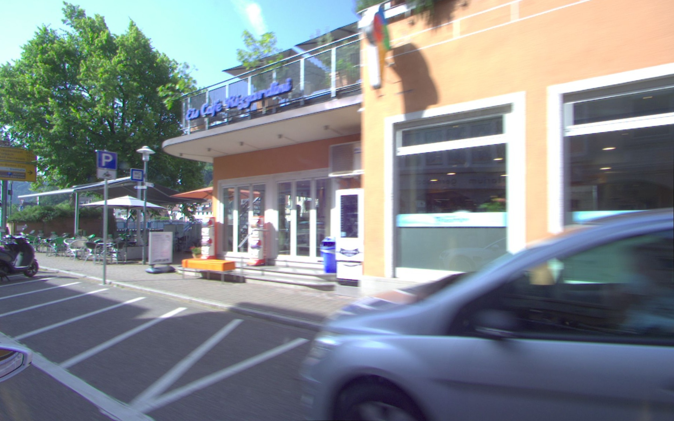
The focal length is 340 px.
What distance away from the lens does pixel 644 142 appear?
8197mm

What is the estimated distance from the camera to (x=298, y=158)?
873cm

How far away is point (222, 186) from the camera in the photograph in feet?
34.1

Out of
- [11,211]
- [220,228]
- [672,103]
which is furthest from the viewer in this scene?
[11,211]

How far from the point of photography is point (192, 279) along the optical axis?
885 cm

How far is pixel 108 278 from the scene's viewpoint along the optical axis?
878 cm

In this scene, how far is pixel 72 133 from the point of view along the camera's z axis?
1718cm

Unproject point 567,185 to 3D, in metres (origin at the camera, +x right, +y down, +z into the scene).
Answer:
(3.03, -0.41, 4.55)

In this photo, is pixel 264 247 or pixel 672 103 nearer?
pixel 672 103

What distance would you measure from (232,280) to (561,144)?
7246mm

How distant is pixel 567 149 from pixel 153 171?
2149 centimetres

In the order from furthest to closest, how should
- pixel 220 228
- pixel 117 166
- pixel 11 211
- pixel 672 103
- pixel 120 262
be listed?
pixel 11 211 > pixel 120 262 > pixel 220 228 > pixel 117 166 > pixel 672 103

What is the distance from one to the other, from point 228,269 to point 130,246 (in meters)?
8.87

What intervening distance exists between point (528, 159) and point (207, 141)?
7.52m

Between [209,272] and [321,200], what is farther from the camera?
[321,200]

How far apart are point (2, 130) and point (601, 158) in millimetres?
30240

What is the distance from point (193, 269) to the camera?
9523mm

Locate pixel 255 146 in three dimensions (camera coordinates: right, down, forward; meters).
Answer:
(-2.20, -1.83, 9.28)

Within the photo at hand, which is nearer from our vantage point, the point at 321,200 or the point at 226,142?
the point at 226,142

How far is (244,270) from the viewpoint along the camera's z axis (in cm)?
880

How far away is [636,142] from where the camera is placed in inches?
325

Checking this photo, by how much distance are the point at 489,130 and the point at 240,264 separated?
6.86m

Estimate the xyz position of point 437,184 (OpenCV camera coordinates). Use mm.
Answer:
(3627, -1126, 12452)
